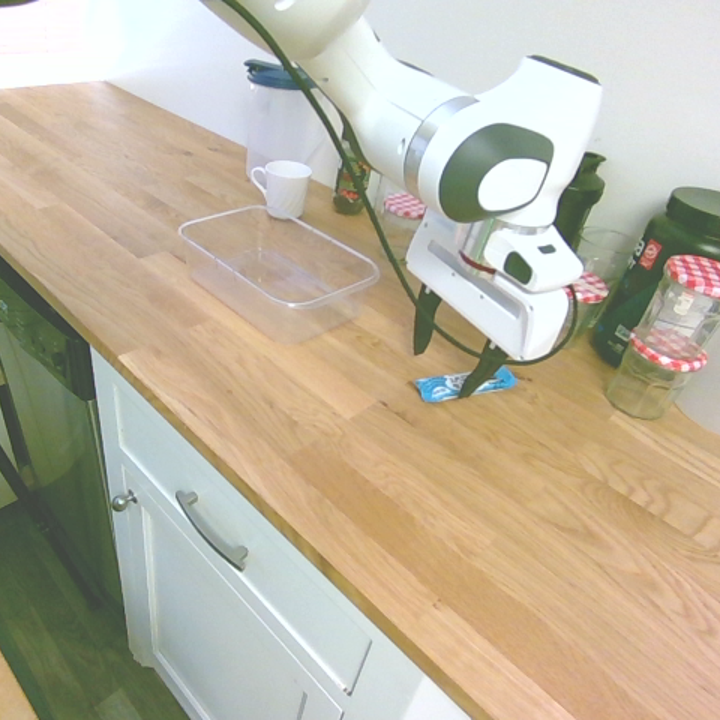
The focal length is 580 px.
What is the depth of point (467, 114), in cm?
45.1
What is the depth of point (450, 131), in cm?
45.2
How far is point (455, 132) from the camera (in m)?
0.449
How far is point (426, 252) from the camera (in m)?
0.659
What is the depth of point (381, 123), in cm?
50.6
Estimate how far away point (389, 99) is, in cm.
50.2
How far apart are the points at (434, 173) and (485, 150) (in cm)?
4.1
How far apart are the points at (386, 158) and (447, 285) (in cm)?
18.4
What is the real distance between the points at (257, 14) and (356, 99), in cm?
20.6
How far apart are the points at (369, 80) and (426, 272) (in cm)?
23.8
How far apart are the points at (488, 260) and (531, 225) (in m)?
0.048
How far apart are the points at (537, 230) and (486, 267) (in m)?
0.060
